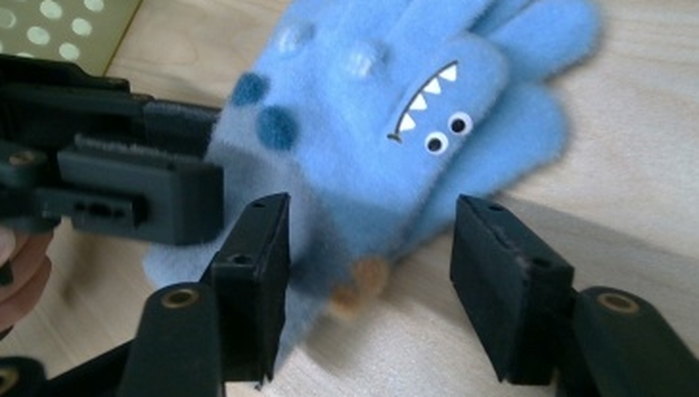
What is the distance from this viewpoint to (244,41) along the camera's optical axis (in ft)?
0.593

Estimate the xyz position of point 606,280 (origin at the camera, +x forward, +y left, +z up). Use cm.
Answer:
(9.4, -5.7, -1.8)

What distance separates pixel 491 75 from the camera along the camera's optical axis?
0.340ft

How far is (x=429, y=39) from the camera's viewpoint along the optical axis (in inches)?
4.53

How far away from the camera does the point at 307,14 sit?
0.449ft

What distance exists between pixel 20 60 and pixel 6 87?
0.073 ft

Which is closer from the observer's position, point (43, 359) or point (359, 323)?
point (359, 323)

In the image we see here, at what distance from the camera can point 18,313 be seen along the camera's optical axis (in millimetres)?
156

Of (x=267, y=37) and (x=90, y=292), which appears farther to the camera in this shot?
(x=90, y=292)

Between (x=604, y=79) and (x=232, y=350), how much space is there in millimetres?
105

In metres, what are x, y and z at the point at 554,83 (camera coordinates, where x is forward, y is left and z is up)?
(0.110, -0.053, 0.030)

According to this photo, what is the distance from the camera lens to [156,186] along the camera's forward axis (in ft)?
0.329

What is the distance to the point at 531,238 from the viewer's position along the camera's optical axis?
75 millimetres

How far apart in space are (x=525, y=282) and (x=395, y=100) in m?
0.063

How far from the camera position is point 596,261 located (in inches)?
3.78

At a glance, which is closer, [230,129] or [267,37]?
[230,129]

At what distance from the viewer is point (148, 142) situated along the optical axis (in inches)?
5.75

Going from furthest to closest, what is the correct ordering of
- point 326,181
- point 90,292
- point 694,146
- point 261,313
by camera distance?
1. point 90,292
2. point 326,181
3. point 694,146
4. point 261,313

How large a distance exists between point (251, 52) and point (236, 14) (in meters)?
0.027

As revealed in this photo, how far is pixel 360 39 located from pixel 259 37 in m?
0.072

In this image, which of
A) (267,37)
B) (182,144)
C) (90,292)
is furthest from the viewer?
(90,292)

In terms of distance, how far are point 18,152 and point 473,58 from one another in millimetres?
117

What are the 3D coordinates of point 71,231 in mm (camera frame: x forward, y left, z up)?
(220, 152, -18)
